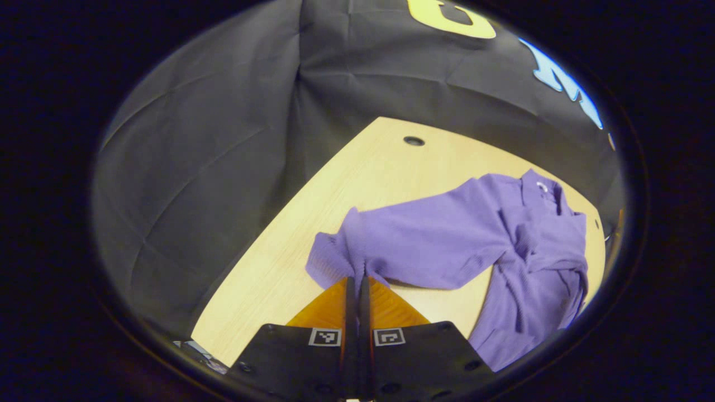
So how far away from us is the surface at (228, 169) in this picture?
approx. 54 cm

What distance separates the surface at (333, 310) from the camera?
approx. 8 cm

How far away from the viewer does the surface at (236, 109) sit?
approx. 46 cm

